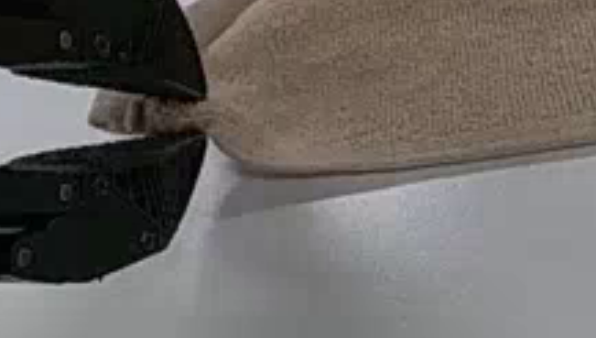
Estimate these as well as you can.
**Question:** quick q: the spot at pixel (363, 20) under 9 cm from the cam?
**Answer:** No

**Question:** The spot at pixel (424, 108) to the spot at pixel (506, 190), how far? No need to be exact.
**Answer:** 4 cm

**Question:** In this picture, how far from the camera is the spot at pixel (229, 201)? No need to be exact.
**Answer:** 21 cm

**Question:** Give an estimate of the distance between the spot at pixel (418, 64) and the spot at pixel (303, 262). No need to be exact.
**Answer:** 8 cm

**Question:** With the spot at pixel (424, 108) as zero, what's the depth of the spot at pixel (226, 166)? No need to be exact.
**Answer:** 4 cm

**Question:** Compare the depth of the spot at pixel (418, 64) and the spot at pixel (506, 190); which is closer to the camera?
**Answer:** The spot at pixel (506, 190)

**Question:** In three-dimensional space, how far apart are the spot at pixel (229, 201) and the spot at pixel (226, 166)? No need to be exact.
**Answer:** 2 cm

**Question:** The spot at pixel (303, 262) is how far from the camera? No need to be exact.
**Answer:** 18 cm

